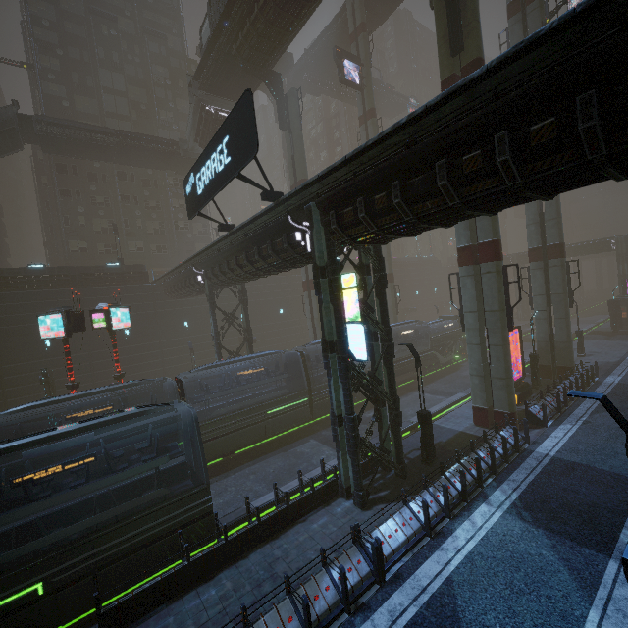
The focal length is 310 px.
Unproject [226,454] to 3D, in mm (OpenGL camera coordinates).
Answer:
(-5533, -8871, -19781)

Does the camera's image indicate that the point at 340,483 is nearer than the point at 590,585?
No

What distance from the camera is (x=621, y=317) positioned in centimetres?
3894

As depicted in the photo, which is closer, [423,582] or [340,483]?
[423,582]

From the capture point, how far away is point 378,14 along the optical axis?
120 ft

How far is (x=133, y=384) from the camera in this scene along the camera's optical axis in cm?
1669

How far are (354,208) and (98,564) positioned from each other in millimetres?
13183

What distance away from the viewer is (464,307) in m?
17.6

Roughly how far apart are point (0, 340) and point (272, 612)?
31.0 meters

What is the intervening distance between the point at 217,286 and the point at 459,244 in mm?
17053

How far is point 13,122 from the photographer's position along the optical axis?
27.3m

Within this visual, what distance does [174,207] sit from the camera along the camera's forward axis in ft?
143

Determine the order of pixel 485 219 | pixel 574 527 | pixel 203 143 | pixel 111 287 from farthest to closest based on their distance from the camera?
pixel 203 143, pixel 111 287, pixel 485 219, pixel 574 527

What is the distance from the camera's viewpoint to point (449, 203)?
783 centimetres

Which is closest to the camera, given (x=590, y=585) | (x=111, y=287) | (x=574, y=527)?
(x=590, y=585)

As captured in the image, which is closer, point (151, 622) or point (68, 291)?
point (151, 622)

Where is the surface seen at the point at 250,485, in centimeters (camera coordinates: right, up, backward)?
(-336, -910, -1669)

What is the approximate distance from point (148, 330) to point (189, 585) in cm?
2702

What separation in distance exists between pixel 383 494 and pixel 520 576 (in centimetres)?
513

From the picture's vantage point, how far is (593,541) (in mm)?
9539

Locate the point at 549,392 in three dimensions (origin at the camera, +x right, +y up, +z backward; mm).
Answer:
(14641, -4860, -19562)

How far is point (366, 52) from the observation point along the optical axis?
1334 inches

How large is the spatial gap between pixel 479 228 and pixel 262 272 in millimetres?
11672
